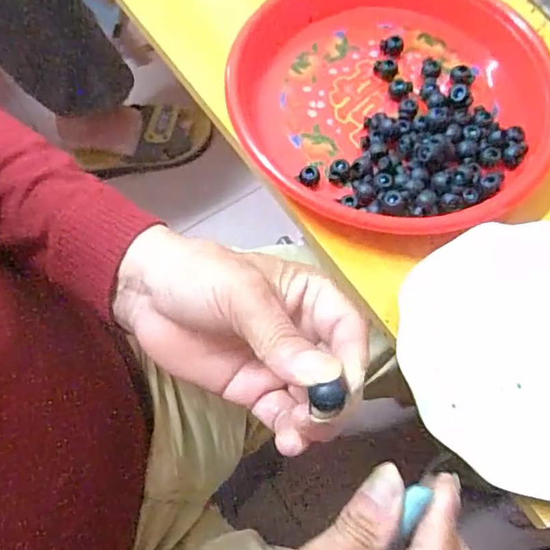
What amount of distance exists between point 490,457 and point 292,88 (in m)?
0.318

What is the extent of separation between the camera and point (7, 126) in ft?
1.087

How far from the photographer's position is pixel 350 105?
0.455m

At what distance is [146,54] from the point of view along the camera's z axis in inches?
44.81

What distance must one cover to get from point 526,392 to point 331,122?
250 mm

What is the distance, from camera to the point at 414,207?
0.391 metres

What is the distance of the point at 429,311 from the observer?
0.369 m

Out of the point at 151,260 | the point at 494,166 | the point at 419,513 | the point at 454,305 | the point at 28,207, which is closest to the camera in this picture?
the point at 419,513

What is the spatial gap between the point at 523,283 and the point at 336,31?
268 millimetres

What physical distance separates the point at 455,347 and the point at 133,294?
8.59 inches

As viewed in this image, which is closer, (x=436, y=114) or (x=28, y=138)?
(x=28, y=138)

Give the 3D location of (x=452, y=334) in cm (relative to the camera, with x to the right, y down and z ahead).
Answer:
(11.9, 4.3, 36.8)

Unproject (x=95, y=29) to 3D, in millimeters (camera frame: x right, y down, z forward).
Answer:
(-255, -340, 782)

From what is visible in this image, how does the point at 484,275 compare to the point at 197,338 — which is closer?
the point at 197,338

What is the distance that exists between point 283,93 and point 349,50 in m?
0.072

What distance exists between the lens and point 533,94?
0.434m

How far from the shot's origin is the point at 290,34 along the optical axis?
0.487 metres

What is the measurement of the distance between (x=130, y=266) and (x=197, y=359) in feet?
0.193

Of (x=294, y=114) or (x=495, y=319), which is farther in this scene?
(x=294, y=114)

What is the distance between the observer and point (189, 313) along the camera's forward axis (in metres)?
0.251

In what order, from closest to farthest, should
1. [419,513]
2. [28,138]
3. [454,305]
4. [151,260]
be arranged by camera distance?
[419,513]
[151,260]
[28,138]
[454,305]

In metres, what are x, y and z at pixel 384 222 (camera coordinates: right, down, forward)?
(0.074, -0.034, 0.381)

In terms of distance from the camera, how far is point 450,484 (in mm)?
234
